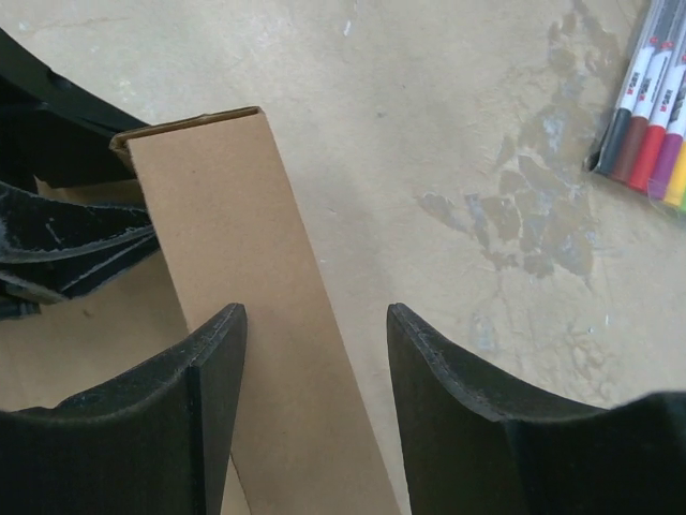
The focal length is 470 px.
farther from camera: point (x=180, y=43) or point (x=266, y=428)? -> point (x=180, y=43)
Of point (x=78, y=197) and point (x=157, y=489), which has the smaller depth? -> point (x=157, y=489)
dist point (x=266, y=428) to point (x=470, y=314)? Report lengths in mm. Leave out the unit. -> 157
Work out how far point (x=44, y=344) is from the camera's viewpoint. Report lengths in mm. Leave out the unit. -> 227
